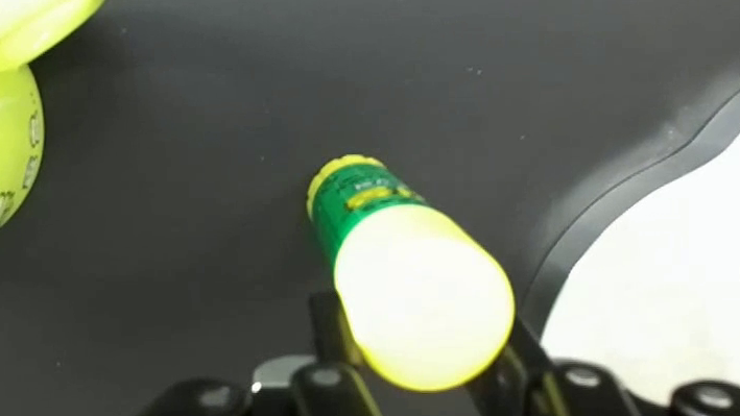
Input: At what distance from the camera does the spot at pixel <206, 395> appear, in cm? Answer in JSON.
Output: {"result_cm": 11.5}
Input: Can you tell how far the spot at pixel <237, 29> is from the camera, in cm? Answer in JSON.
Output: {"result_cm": 23.9}
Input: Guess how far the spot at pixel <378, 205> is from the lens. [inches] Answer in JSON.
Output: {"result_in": 7.1}
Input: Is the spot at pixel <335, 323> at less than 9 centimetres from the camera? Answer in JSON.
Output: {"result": false}
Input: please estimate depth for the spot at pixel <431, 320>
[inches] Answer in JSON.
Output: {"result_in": 5.9}
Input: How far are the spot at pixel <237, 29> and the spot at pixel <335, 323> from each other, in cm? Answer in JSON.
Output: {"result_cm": 12.4}
